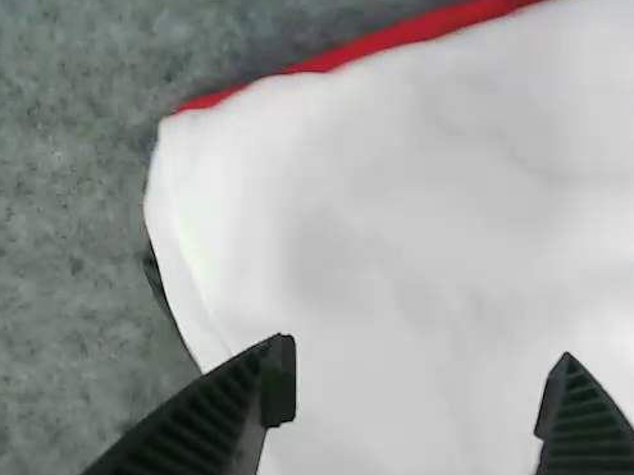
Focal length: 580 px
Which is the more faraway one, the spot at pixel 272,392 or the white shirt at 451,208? Ranking the spot at pixel 272,392 and the white shirt at 451,208 by depth, the farther comes out as the white shirt at 451,208.
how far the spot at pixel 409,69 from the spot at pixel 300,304 The spot at pixel 409,69 and the spot at pixel 300,304 are 9.0 centimeters apart.
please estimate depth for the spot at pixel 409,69 The spot at pixel 409,69 is at a depth of 19.8 centimeters.
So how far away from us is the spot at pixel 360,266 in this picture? The depth of the spot at pixel 360,266 is 20.8 centimeters.
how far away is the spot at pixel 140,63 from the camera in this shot The range from the camera to the spot at pixel 140,63 is 19.9 centimeters.
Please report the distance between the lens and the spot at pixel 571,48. The depth of the spot at pixel 571,48 is 19.6 centimeters.
